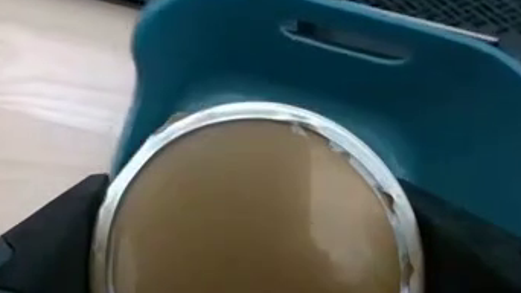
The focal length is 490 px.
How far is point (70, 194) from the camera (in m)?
0.091
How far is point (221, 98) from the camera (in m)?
0.216
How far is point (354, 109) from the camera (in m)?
0.217
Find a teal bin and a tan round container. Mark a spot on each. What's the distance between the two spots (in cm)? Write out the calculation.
Teal bin: at (433, 95), depth ≈ 19.2 cm
Tan round container: at (256, 281), depth ≈ 8.2 cm
Offset across the image ≈ 8.8 cm
Depth offset = 19.2 - 8.2 = 11.0 cm
Straight-line distance = √(offset across the image² + depth offset²) = √(8.8² + 11.0²) = 14.1 cm
